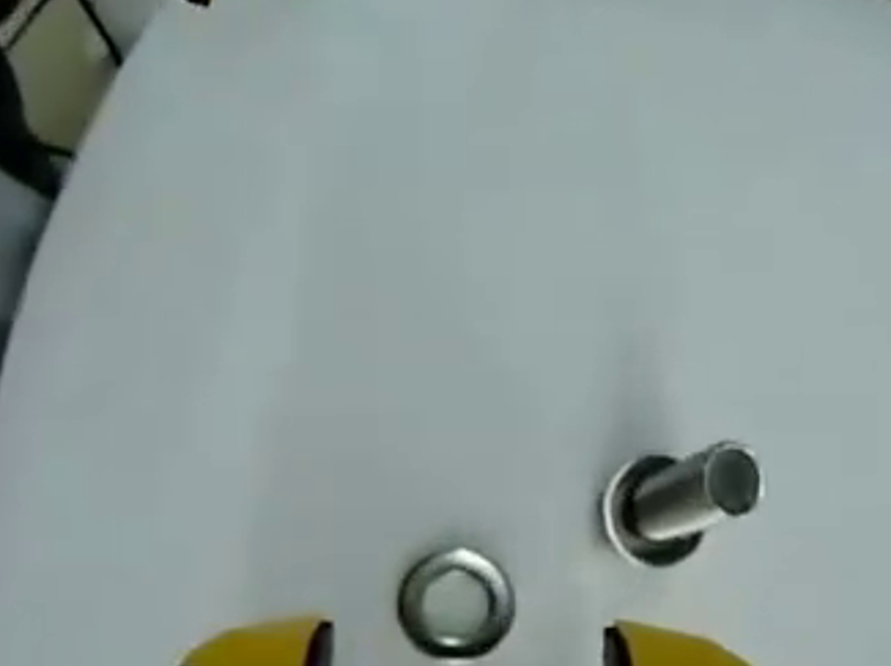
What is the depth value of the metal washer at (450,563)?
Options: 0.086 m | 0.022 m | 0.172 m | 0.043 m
0.172 m
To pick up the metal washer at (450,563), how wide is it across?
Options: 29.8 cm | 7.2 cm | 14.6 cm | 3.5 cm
3.5 cm
